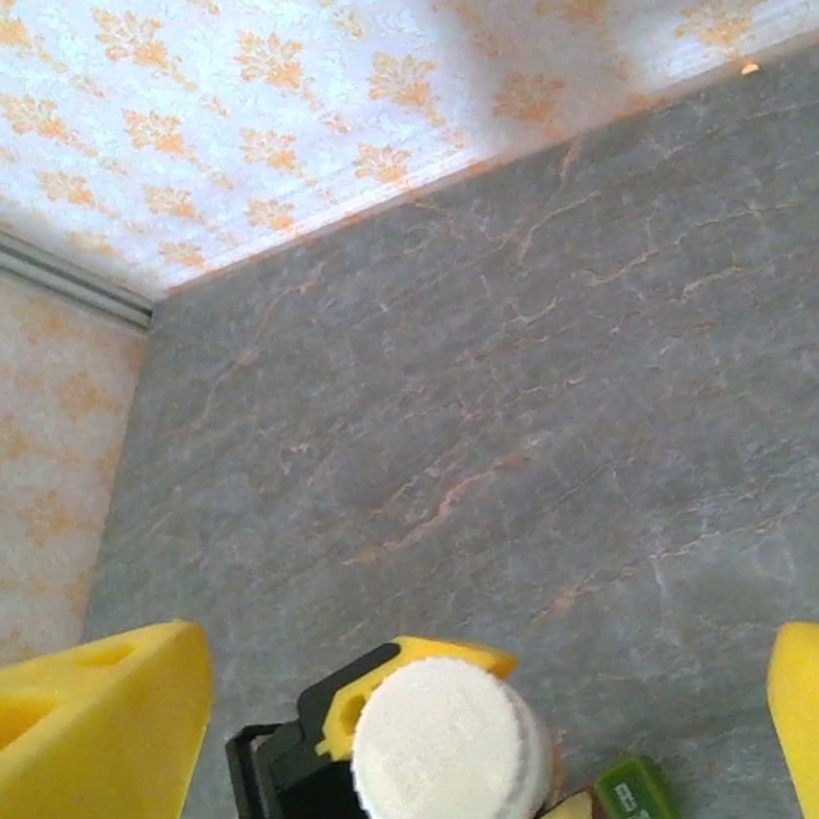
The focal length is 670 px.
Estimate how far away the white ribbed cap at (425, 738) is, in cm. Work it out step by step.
Actual span ~ 4.6 cm
Edges: (355, 738), (546, 738)
Apparent span = 546 - 355 = 191 px
Distance = focal length * actual span / apparent span = 670 * 4.6 / 191 = 16.1 cm
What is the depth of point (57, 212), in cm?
66.2
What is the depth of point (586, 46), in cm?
45.5
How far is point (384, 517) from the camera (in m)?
0.498
